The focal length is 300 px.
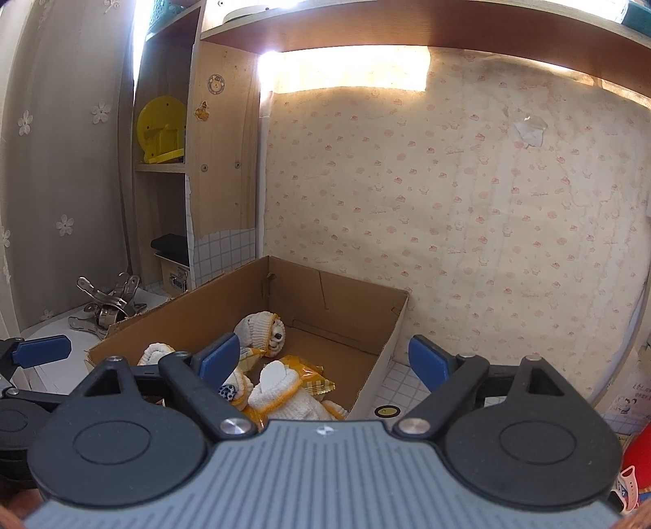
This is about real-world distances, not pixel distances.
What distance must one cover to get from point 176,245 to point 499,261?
0.51m

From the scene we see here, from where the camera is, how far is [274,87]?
0.41 meters

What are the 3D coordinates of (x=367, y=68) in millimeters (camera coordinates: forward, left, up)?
(332, -54, 254)

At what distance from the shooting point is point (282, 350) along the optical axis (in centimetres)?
44.3

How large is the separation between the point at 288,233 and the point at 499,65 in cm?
38.3

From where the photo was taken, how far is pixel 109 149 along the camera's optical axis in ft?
1.24

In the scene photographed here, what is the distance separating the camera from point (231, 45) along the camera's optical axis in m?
0.34

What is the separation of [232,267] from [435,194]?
1.088 ft

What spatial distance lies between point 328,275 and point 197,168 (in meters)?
0.24

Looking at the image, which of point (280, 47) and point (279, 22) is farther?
point (280, 47)

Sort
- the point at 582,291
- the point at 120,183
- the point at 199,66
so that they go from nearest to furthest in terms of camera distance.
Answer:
the point at 582,291 → the point at 199,66 → the point at 120,183

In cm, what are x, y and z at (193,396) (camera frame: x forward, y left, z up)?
(6.6, 3.3, -3.3)

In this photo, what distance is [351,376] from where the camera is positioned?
40.2 centimetres

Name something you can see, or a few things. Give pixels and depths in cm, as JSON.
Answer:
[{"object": "wooden overhead shelf", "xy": [407, 24], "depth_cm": 22.6}]

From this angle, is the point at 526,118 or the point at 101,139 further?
the point at 101,139

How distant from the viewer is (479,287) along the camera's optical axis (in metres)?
0.34

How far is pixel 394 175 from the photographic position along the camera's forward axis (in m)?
0.36

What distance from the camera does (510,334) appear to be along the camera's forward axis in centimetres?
33.2
